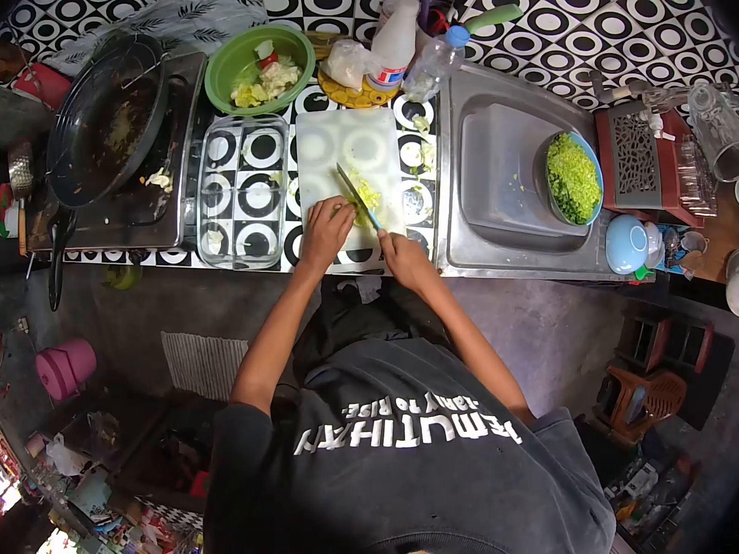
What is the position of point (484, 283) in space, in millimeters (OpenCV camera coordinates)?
(635, 39, 1487)

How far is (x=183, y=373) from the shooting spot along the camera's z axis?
1318 mm

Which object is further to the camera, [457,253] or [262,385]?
[457,253]

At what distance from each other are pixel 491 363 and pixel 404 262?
197mm

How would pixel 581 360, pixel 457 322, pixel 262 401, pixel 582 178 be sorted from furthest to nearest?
1. pixel 581 360
2. pixel 582 178
3. pixel 457 322
4. pixel 262 401

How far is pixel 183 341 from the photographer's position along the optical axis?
4.276ft

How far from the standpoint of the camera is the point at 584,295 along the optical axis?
65.64 inches

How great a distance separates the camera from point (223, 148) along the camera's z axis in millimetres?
478

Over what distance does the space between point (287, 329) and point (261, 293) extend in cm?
97.8

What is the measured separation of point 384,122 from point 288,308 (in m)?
0.400

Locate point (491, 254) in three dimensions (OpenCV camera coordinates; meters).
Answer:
(0.267, -0.047, 0.583)

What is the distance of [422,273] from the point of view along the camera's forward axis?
41.7 cm

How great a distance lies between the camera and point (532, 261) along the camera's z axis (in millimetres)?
601

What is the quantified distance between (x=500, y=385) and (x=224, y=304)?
132.5 centimetres

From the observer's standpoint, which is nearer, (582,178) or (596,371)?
(582,178)

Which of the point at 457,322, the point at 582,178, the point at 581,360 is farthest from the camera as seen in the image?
the point at 581,360

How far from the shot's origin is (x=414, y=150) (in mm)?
533

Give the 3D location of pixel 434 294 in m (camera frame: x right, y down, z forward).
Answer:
(0.093, 0.025, 0.400)

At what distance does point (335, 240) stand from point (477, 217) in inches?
13.32

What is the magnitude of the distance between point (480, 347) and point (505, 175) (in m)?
0.377

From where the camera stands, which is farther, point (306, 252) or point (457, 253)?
point (457, 253)

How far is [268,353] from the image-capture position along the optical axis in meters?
0.374

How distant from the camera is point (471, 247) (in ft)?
1.894
